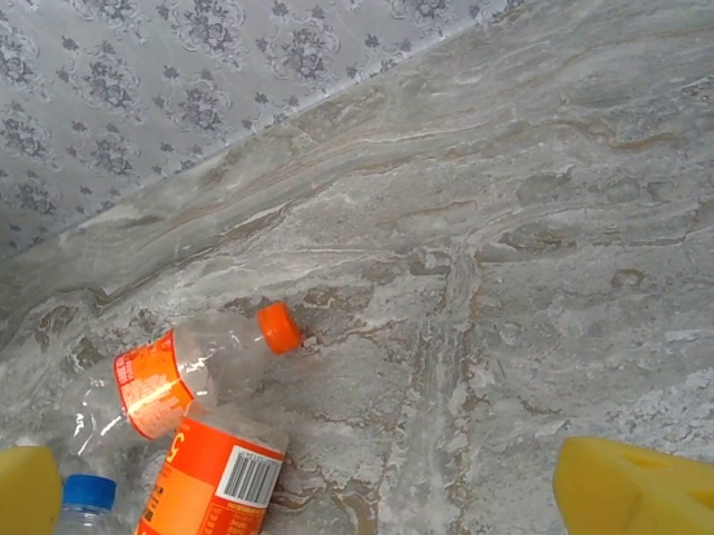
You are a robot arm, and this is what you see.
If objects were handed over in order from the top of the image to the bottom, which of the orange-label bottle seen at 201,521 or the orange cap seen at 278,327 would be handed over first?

the orange cap

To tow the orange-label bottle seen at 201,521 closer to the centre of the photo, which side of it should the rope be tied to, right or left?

right

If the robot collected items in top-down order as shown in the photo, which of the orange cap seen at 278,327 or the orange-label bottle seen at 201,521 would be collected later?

the orange-label bottle

